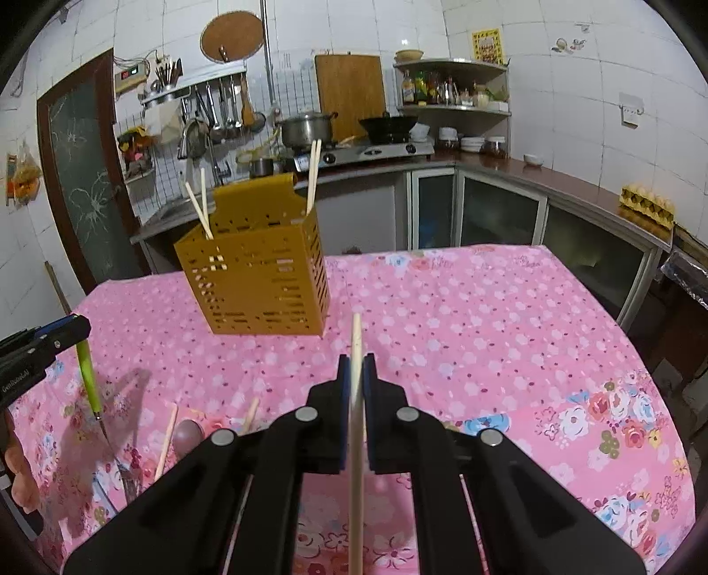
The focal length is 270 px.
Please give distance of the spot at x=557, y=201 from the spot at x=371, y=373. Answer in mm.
About 1090 mm

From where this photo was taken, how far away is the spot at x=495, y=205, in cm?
About 113.6 cm

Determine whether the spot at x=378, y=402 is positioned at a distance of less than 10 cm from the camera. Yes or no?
Yes

